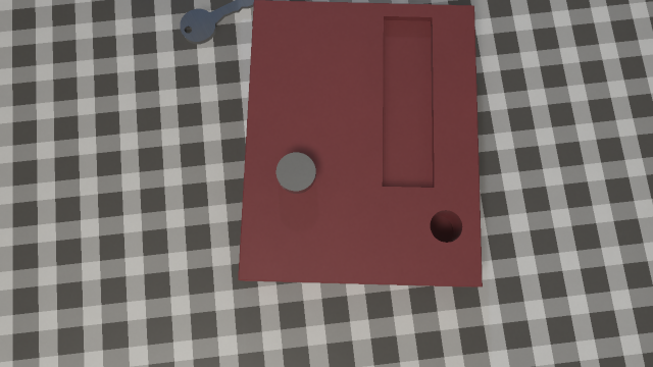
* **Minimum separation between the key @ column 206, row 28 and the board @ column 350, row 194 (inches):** 0.3
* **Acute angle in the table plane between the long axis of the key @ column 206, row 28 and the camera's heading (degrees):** 70
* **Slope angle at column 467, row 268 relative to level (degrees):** 0
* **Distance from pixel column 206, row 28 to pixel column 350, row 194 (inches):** 4.7
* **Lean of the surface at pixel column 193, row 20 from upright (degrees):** 89
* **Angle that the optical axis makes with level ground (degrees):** 79
